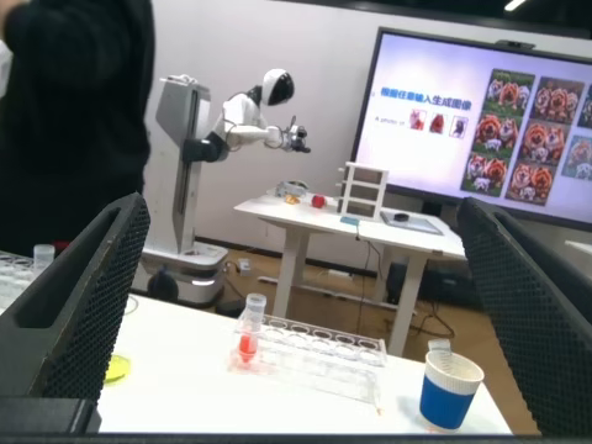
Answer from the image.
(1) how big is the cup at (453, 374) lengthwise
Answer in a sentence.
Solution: Physically, the cup at (453, 374) is about 10.5 centimeters in length.
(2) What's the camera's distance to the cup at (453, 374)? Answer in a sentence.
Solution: The cup at (453, 374) sits 58.0 centimeters from the camera.
